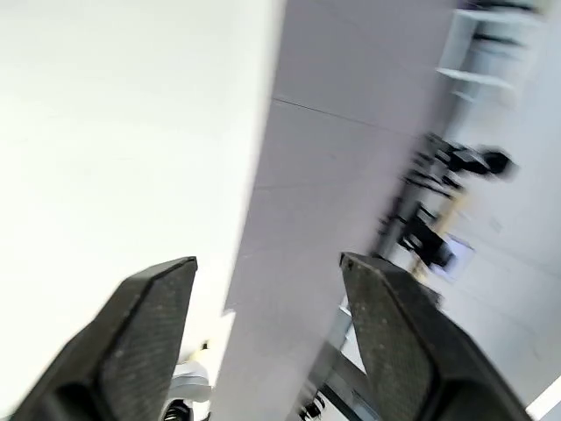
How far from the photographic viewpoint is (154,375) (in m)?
0.07

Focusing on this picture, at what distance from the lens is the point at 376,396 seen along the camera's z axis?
0.248ft

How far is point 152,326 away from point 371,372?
0.06m

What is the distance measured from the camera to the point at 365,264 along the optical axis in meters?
0.08

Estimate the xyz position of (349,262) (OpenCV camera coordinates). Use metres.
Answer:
(0.026, 0.010, 0.095)

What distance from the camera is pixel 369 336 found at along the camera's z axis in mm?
79

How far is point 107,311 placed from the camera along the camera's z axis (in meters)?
0.06

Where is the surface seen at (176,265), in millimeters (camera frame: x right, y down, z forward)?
(-33, 10, 89)

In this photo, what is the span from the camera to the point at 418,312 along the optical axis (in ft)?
0.20

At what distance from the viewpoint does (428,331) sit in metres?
0.06

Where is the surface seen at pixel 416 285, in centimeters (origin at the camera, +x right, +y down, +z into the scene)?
(3.7, 1.3, 7.0)

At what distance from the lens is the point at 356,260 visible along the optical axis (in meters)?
0.09

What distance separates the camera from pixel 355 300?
0.09 meters
